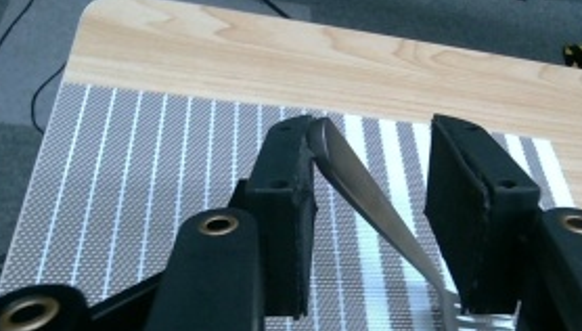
Verify: the spot at (367, 135) has smaller depth from the camera than the spot at (55, 13).
Answer:
Yes.
Compared with the spot at (578, 91), is the placemat at pixel (162, 162) farther from the camera?
Answer:
No.
Is it the case that the spot at (160, 179) lies farther from the camera than the spot at (413, 133)?
Answer:
No.
I need to know which of the spot at (262, 89) and the spot at (331, 206) is farther from the camera.
Answer:
spot at (262, 89)
What's the straight distance from the spot at (55, 13) over to the spot at (262, 89)? Measure in metres. Round it. Just the number.
Answer:
1.10
